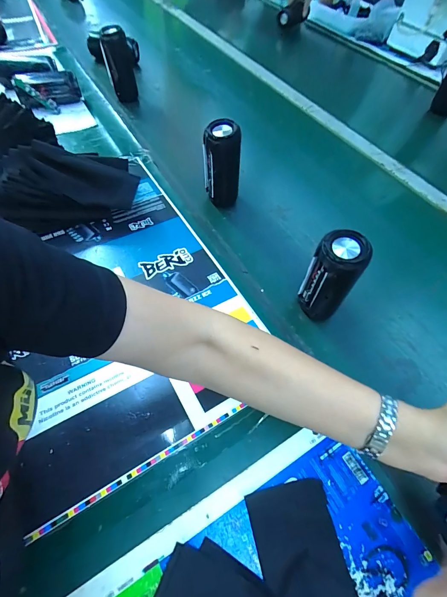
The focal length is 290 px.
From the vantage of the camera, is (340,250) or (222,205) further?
(222,205)

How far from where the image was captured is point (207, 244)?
20.53 inches

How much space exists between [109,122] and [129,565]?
32.21 inches

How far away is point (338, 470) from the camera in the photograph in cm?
34.1

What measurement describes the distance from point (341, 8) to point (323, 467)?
1477mm

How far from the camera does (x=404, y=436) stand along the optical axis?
0.818ft

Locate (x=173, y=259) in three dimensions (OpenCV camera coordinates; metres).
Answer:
(-0.085, -0.066, 0.495)

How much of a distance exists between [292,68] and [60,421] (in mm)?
1490

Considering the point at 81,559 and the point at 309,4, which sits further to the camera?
the point at 309,4

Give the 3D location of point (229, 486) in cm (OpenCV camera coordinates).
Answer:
(0.7, 20.8, 32.6)

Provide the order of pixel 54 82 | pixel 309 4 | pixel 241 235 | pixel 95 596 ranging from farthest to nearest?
pixel 309 4
pixel 54 82
pixel 241 235
pixel 95 596

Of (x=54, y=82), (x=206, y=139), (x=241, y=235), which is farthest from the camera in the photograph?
(x=54, y=82)

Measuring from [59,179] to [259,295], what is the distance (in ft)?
1.219

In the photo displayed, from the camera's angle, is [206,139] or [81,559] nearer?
[81,559]

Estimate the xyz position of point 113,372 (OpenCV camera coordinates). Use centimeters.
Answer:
(-14.4, 9.6, 38.3)

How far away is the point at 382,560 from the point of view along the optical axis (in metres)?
0.300

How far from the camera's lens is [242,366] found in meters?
0.266

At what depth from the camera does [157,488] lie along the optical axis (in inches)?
12.56

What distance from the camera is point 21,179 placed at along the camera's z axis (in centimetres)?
45.8

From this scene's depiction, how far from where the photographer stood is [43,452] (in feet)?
1.070

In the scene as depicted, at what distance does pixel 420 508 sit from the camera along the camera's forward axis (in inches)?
13.53

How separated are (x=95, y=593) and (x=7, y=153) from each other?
22.77 inches

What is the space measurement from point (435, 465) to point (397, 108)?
4.245ft
